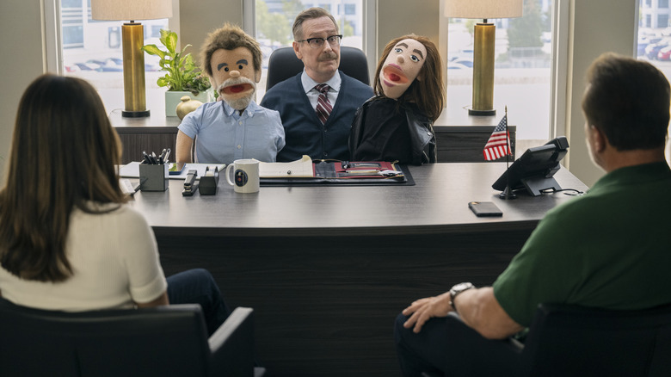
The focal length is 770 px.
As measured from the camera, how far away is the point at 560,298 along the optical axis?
148cm

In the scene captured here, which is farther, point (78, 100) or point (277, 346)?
point (277, 346)

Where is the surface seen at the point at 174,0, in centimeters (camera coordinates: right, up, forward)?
(-91, 106, 432)

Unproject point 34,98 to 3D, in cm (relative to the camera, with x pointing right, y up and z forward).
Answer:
(-59, 18, 150)

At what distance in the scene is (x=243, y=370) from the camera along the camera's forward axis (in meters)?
1.71

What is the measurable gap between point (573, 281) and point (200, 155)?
1.87 meters

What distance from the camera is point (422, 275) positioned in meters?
2.37

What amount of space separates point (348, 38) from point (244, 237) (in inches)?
97.9

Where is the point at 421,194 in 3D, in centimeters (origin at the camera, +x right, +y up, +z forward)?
(27, -2, 245)

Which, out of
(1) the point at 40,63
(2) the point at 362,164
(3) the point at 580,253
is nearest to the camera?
(3) the point at 580,253

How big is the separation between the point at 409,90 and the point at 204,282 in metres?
1.35

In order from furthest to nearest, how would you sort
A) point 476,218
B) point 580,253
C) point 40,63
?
point 40,63 → point 476,218 → point 580,253

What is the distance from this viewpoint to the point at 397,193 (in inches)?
97.0

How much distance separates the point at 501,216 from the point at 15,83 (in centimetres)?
333

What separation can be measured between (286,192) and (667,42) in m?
3.20

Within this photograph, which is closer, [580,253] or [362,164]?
[580,253]

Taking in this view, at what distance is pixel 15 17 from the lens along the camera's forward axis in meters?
4.40

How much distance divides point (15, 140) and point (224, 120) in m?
1.50

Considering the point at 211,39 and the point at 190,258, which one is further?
the point at 211,39

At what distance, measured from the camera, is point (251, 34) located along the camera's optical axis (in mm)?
4535

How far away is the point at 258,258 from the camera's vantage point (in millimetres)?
2352

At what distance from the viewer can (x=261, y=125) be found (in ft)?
9.95

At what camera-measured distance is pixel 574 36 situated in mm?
4543
